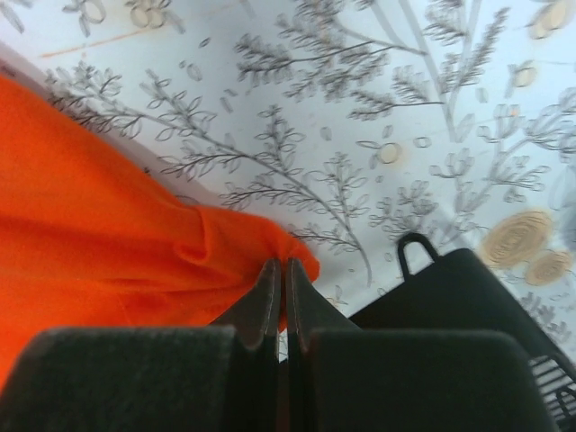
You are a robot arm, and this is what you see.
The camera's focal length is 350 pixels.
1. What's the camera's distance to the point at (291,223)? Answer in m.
0.154 metres.
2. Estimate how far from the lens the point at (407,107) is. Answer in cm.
12.9 centimetres.
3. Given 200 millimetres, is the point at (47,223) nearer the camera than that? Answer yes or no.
Yes.
